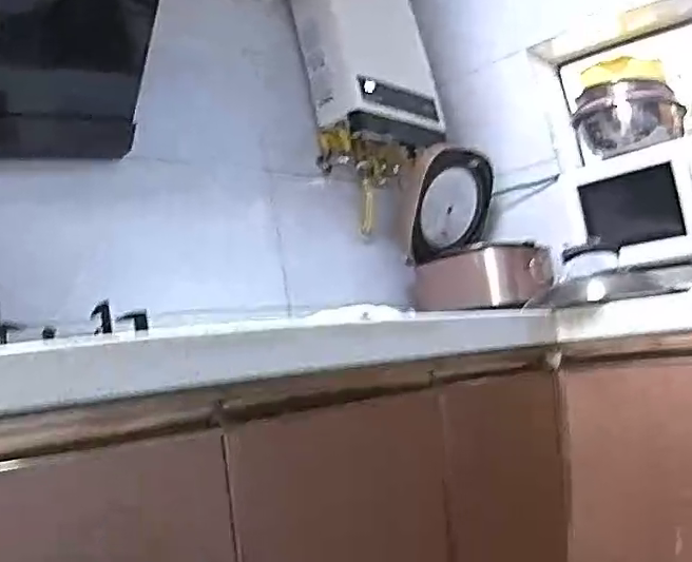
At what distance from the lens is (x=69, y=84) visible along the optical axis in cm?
96.9

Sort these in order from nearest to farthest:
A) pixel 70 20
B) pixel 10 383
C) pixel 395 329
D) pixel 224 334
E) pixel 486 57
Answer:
pixel 10 383, pixel 224 334, pixel 395 329, pixel 70 20, pixel 486 57

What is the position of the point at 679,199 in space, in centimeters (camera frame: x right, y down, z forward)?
(72.5, -20.8, 126.9)

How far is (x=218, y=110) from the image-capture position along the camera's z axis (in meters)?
1.33

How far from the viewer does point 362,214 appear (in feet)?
5.08

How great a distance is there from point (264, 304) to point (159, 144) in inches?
14.82

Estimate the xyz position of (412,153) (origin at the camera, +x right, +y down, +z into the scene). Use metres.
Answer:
(0.178, -0.324, 1.630)

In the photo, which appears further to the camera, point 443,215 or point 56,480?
point 443,215

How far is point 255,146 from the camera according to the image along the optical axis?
1376 millimetres

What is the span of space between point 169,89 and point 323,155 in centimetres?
39.0

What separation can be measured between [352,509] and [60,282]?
66.6 cm

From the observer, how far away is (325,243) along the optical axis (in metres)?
1.45

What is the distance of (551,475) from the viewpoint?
0.89m

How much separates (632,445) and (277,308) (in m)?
0.74

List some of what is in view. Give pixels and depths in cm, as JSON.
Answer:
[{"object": "rice cooker", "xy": [474, 260], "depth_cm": 138.9}, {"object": "bench", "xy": [57, 387], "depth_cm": 41.9}, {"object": "brown cabinet doors", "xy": [690, 556], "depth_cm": 76.8}, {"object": "microwave", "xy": [637, 208], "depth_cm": 135.5}]

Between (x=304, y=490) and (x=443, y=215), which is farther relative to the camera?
(x=443, y=215)

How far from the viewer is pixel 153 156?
47.08 inches

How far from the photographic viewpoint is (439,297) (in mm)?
1446
